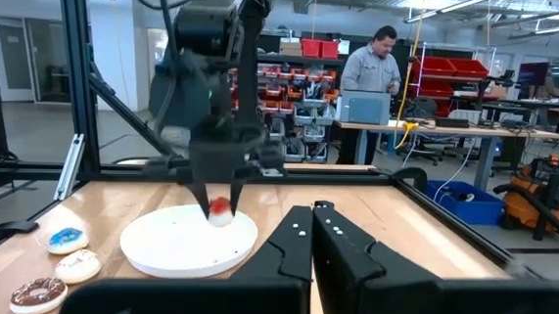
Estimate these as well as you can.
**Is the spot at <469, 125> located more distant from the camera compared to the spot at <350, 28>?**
No

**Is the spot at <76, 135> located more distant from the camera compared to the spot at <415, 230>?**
Yes

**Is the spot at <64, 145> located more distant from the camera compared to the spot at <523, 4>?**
No

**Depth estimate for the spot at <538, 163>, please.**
2.33 meters

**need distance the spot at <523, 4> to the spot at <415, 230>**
5.78 meters

